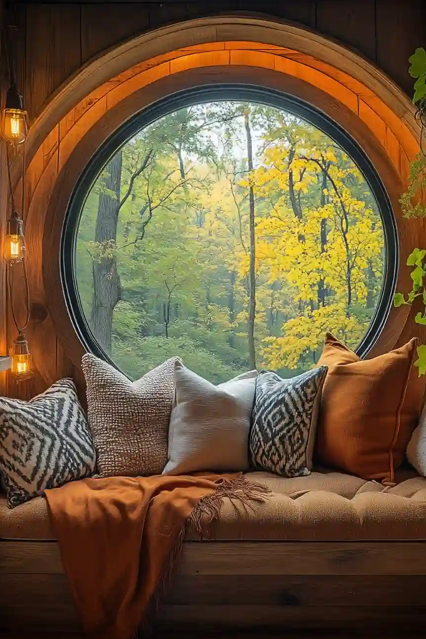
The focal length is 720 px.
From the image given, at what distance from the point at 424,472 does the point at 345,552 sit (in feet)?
1.60

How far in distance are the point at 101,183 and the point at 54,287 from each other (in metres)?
0.65

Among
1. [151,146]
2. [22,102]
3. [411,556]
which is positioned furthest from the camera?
[151,146]

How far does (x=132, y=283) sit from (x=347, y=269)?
43.7 inches

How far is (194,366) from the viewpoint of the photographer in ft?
12.3

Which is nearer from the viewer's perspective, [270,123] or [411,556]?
[411,556]

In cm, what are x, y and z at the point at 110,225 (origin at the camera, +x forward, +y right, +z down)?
(370, -52, -48)

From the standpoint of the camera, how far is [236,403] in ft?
9.98

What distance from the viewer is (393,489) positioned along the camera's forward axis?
2.72 metres

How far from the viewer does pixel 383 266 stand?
11.1 feet

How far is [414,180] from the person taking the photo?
9.43ft

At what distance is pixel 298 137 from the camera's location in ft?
11.7

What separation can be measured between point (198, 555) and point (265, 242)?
1.73m

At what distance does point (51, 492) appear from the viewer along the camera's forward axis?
8.88 ft

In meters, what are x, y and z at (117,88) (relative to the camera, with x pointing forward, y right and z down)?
(3.42, -0.45, -1.09)

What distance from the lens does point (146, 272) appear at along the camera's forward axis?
12.4 feet

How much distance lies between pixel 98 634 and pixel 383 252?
207 centimetres

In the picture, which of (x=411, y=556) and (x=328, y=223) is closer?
(x=411, y=556)

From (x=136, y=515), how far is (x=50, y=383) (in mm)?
936

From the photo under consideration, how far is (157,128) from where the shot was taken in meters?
3.65

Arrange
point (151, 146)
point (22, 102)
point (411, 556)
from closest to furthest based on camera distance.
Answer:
point (411, 556), point (22, 102), point (151, 146)

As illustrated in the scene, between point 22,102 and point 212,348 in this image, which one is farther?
point 212,348

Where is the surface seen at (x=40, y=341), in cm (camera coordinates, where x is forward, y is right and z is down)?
(329, -78, 10)
